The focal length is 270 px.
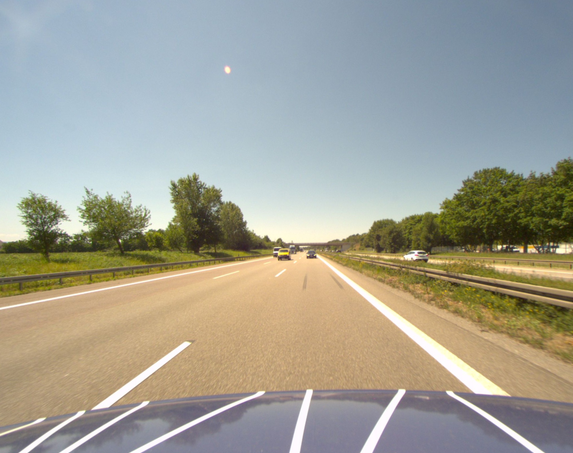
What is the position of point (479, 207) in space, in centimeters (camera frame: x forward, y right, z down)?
(5454, 4073, -387)

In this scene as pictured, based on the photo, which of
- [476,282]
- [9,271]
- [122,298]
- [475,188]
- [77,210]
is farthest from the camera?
[475,188]

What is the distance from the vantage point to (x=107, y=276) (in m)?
21.4

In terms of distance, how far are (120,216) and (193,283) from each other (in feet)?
67.2

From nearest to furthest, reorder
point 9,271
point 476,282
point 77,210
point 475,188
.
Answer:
point 476,282 → point 9,271 → point 77,210 → point 475,188

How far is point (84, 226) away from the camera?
96.4 feet

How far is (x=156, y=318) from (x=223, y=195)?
51709mm

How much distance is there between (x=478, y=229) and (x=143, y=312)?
232 feet

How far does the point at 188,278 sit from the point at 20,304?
28.3 feet

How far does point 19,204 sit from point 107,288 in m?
12.8

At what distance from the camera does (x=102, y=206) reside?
2945 cm

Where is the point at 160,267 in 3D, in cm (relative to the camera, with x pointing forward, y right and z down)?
(2440, -1076, 368)

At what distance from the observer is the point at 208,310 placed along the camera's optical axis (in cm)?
806

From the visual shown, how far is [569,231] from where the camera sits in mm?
39035

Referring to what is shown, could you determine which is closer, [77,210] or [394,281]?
[394,281]

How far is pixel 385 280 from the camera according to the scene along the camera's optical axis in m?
12.6

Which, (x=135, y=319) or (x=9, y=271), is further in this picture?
(x=9, y=271)

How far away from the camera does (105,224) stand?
28.3 metres

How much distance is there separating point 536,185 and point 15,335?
58.7 metres

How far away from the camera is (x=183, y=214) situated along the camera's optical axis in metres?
46.7

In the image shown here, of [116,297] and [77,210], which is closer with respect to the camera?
[116,297]

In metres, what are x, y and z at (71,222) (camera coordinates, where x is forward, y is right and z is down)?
(23.74, -17.15, -0.15)

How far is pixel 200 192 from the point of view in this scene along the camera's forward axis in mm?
54322
